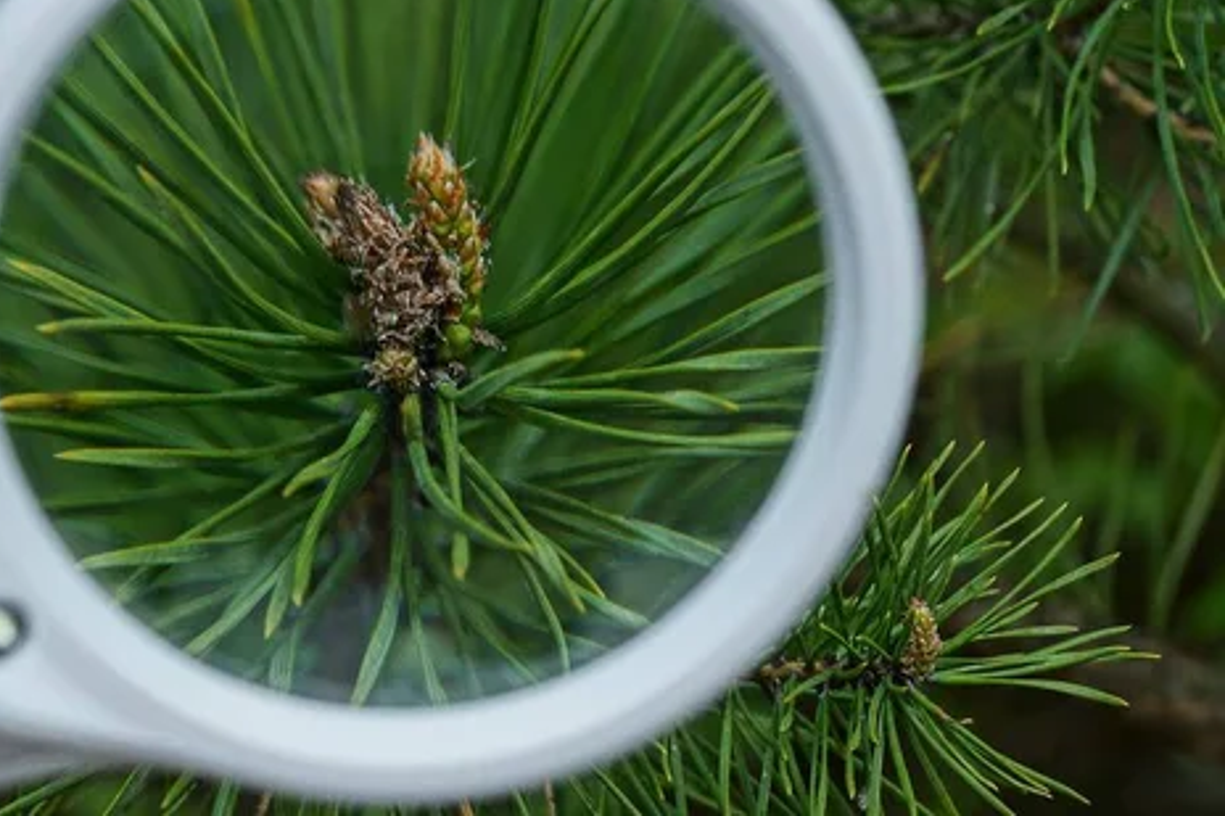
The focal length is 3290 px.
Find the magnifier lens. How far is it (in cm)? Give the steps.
Position in the image: (410, 294)
Edge pixels: (38, 492), (774, 96)
Span in pixels = √((774 − 38)² + (492 − 96)²) = 836 px
Real span ≈ 7.5 cm
Depth = focal length × real span / span in pixels = 3290 × 7.5 / 836 = 29.5 cm
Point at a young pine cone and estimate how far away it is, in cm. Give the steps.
Position in the image: (450, 212)
Edge pixels: (418, 138), (481, 294)
Span in pixels = √((481 − 418)² + (294 − 138)²) = 168 px
Real span ≈ 1.5 cm
Depth = focal length × real span / span in pixels = 3290 × 1.5 / 168 = 29.4 cm
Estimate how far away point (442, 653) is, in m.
0.287
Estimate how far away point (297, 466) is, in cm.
29.9
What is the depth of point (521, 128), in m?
0.297
